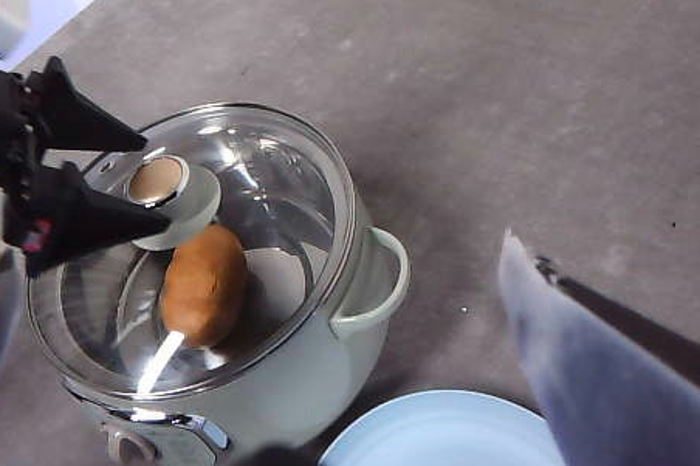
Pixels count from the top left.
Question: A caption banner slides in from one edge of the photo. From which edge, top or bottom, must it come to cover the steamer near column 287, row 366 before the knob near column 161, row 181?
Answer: Bottom

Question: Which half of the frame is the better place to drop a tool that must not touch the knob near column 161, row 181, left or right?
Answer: Right

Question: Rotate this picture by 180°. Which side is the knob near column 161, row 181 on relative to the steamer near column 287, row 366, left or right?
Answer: Right

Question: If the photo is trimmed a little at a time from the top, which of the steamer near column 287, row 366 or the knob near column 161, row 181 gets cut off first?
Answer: The knob

